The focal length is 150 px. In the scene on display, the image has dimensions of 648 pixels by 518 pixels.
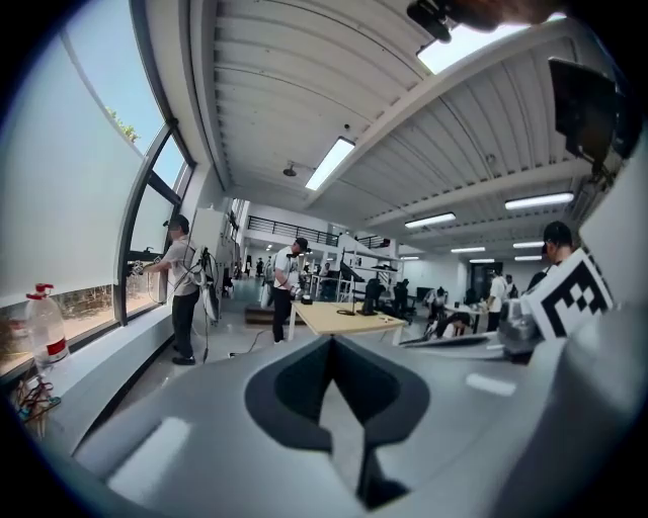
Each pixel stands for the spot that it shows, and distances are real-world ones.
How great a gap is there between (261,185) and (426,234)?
4.327 meters

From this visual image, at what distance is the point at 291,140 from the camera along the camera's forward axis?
168.2 cm

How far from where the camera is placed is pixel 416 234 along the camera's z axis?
389.8 centimetres

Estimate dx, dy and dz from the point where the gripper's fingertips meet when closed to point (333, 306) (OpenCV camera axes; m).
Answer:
(0.069, 0.547, 1.802)

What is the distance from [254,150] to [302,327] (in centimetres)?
318.1

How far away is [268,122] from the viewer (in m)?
1.393

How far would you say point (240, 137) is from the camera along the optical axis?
1588 mm

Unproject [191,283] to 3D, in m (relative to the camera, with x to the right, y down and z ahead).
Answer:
(-1.336, 0.240, 1.204)

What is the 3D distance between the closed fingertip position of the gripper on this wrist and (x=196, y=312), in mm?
2527

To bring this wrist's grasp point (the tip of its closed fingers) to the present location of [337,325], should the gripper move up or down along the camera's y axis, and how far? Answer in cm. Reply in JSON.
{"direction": "down", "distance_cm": 49.1}

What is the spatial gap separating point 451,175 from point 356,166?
1.485m

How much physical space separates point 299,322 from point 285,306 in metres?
1.128

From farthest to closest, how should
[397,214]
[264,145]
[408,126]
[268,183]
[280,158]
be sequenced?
[397,214]
[268,183]
[280,158]
[264,145]
[408,126]

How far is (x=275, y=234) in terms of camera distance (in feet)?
14.060

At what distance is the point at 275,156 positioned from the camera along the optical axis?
202.1 centimetres

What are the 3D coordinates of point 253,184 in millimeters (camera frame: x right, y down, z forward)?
(-1578, -1602, 2883)

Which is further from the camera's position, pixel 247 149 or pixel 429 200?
pixel 429 200

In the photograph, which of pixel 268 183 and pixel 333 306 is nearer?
pixel 333 306

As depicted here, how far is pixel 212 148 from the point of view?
1534mm

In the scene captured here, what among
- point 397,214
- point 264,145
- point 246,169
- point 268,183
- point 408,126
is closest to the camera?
point 408,126

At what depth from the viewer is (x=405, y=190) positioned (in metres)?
2.508

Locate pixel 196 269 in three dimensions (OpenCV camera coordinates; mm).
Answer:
(-1281, 100, 1230)

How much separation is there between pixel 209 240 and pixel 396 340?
2.651 meters

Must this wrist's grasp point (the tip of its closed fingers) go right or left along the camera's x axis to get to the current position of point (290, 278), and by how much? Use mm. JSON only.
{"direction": "left", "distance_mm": 496}

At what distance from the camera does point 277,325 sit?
1.977 meters

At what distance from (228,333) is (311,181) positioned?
2.623 metres

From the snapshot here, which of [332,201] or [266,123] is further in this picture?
[332,201]
